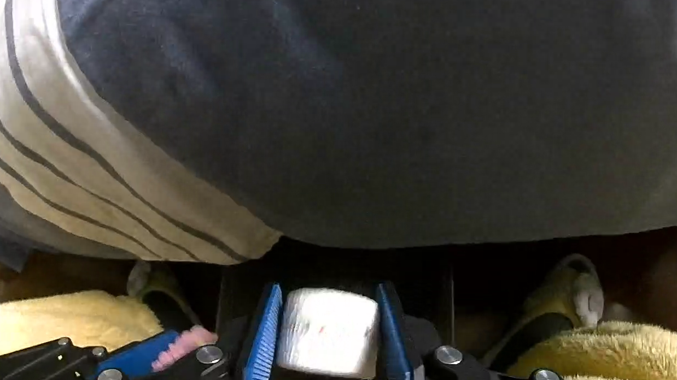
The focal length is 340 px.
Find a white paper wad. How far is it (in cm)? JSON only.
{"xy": [329, 333], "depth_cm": 9.6}
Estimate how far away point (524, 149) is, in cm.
10.6
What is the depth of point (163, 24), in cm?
7.7
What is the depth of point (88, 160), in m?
0.14
